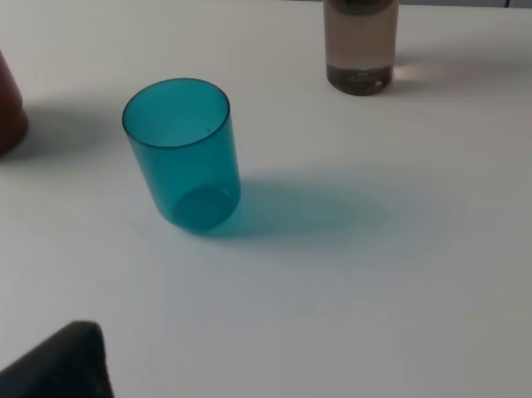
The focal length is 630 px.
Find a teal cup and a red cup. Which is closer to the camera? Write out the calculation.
Teal cup: pixel (186, 153), depth ≈ 39.6 cm
Red cup: pixel (6, 102), depth ≈ 50.4 cm
Depths: 39.6 < 50.4
Closer: teal cup
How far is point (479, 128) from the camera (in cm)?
54.6
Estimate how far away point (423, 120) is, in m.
0.552
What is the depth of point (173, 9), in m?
0.663
